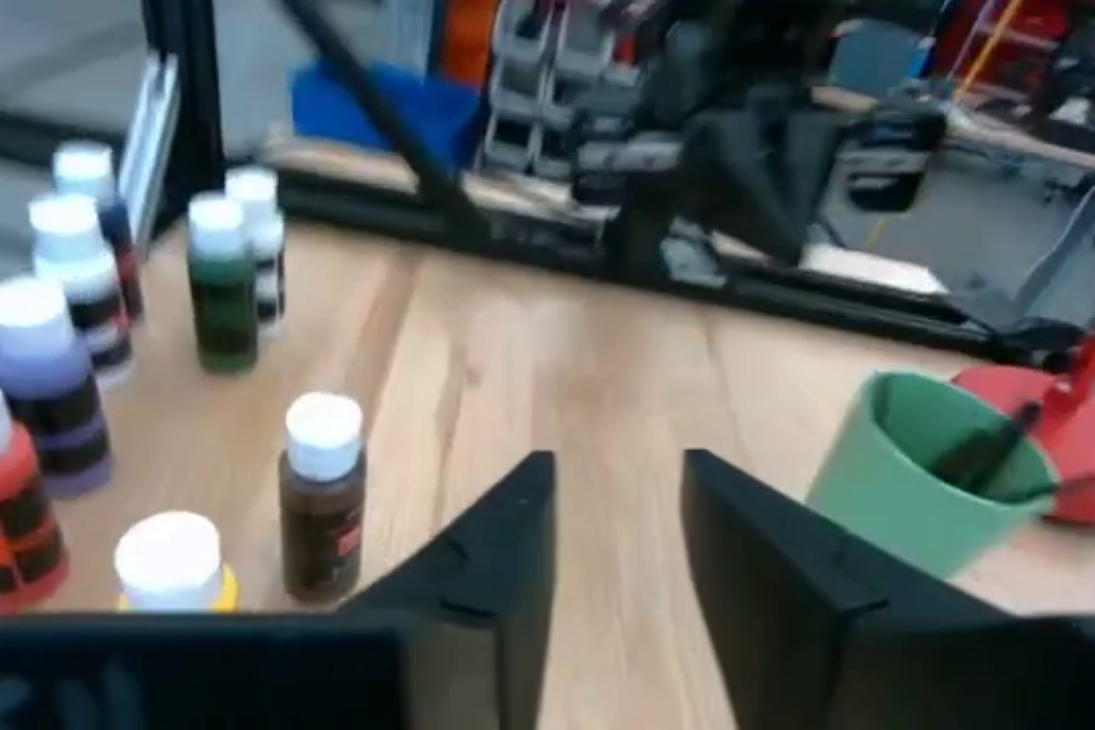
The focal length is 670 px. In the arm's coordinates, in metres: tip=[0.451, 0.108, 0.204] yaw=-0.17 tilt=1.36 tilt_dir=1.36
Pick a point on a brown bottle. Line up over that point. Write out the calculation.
Brown bottle: at (320, 500)
Spot straight below the gripper: below the image
Error right in the image ≈ -0.077 m
Error up in the image ≈ 0.100 m
Image right, in the arm's axes = (cos(yaw), sin(yaw)) = (cos(-0.17), sin(-0.17)) = (0.986, -0.169)
Image up, in the arm's axes = (-sin(yaw), cos(yaw)) = (0.169, 0.986)
Move = error right · image right + error up · image up = -0.077 · (0.986, -0.169) + 0.100 · (0.169, 0.986) = (-0.059, 0.112) m
New position = tip + move = (0.451, 0.108) + (-0.059, 0.112) = (0.392, 0.220) m
Distance to move = √((-0.059)² + 0.112²) = 0.127 m
Already lined up (within 0.02 m)? 0.127 ≥ 0.02, so no
